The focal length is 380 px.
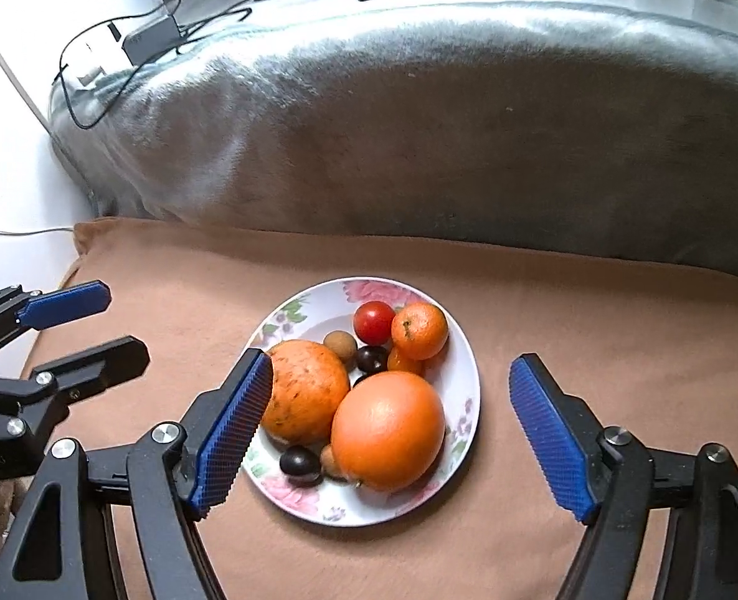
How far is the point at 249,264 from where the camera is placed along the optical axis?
0.366 m

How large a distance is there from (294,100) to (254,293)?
19.1cm

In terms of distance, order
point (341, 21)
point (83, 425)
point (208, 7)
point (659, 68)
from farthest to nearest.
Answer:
point (208, 7)
point (83, 425)
point (341, 21)
point (659, 68)

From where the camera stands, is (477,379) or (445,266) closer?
(477,379)

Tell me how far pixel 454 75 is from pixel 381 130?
2.37 inches

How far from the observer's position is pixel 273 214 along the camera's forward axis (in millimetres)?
307

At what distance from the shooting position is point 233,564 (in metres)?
0.230

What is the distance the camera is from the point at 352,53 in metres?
0.178

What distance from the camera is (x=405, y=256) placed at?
0.310m

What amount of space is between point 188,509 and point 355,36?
0.719ft

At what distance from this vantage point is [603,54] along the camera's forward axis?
129 mm

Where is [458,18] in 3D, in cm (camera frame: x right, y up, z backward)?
(4.5, 14.3, -15.3)

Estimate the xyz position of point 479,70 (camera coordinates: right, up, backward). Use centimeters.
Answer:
(5.5, 11.5, -16.3)

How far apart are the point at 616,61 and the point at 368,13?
14.2cm

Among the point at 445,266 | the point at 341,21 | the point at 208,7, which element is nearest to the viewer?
the point at 341,21

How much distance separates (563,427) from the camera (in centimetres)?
7.6

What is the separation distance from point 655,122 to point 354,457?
240 mm

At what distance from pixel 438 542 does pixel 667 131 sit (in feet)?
0.916

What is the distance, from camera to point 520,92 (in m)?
0.165

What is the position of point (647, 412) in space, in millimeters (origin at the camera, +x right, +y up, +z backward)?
(186, -83, -203)

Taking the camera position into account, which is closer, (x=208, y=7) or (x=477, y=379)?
(x=477, y=379)

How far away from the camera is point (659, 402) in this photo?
0.202 m

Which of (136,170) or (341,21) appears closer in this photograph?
(341,21)
